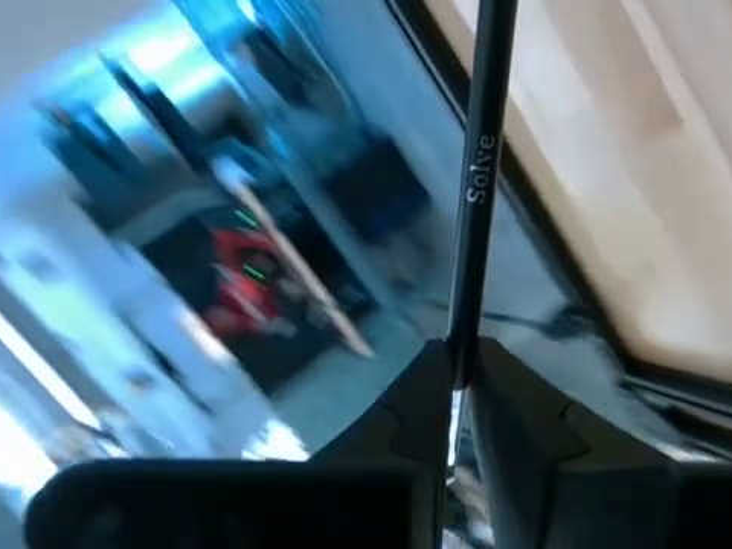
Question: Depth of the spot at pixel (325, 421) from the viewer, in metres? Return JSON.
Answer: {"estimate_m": 3.071}

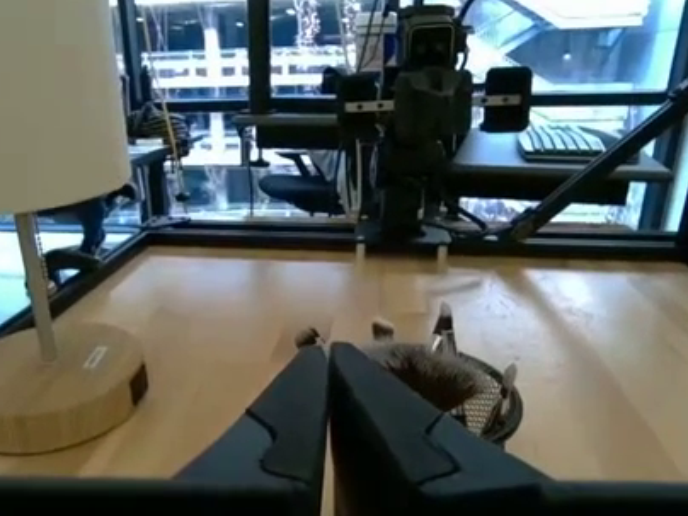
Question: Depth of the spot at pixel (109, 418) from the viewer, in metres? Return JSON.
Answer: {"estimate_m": 0.368}

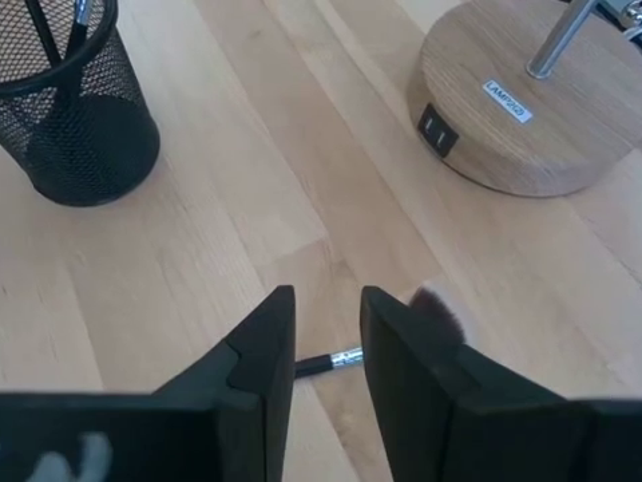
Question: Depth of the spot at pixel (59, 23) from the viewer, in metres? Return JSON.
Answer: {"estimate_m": 0.213}

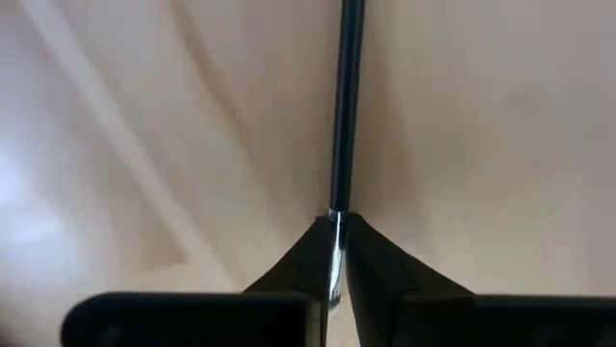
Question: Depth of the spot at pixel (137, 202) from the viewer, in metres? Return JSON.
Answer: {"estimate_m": 0.113}

